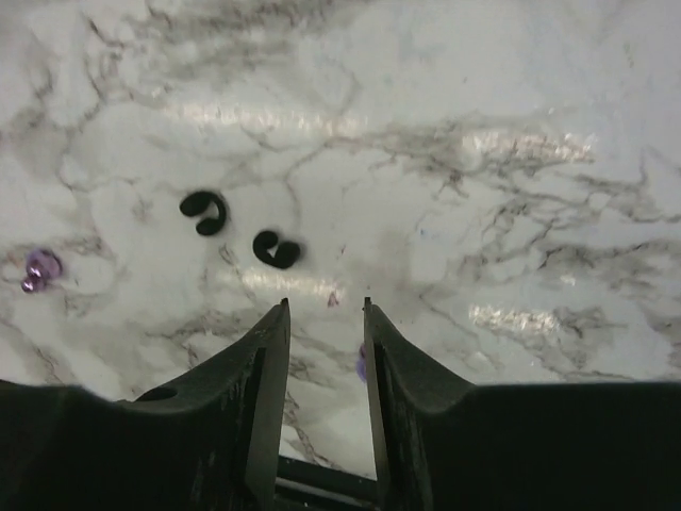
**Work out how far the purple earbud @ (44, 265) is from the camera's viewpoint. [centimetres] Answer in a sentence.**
Looking through the camera, the purple earbud @ (44, 265) is about 26.4 cm away.

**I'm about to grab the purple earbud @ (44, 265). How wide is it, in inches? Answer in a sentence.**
The breadth of the purple earbud @ (44, 265) is about 1.0 in.

